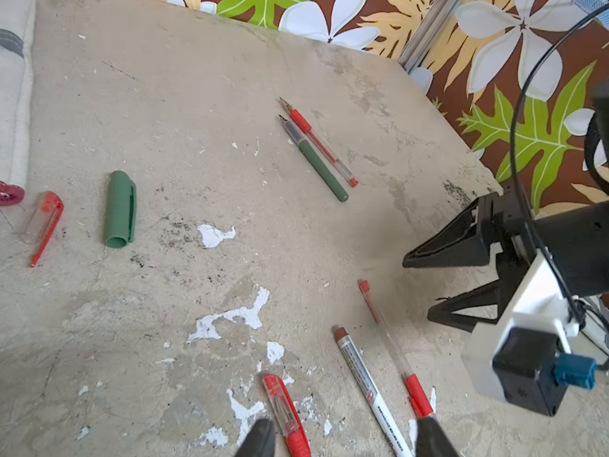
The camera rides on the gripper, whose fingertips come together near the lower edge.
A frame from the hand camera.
Operator: Along the direction of approach, how far does the red pen @ (320, 144) lie ahead of the tips? Tell me briefly.
Robot: Looks like 14.9 inches.
Operator: With respect to the gripper, is the red pen @ (320, 144) located on the left or on the right? Tell me briefly.
Robot: Left!
